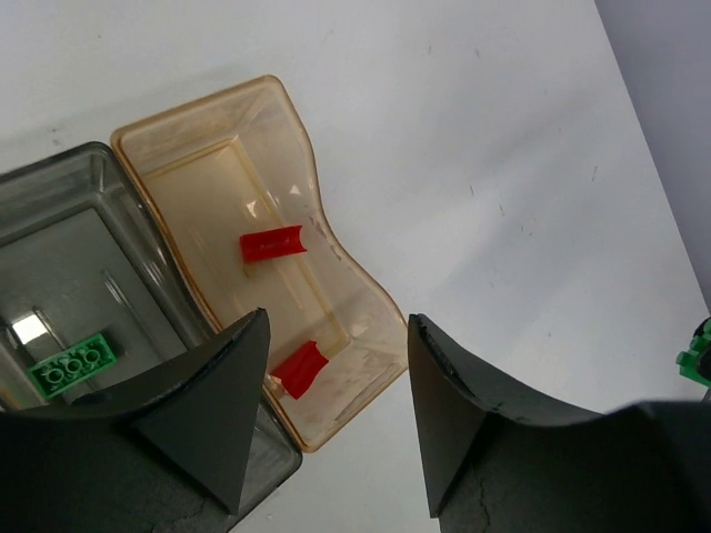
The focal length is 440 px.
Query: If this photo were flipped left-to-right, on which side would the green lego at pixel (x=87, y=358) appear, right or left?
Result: right
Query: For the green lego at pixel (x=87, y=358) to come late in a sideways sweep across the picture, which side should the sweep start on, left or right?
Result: right
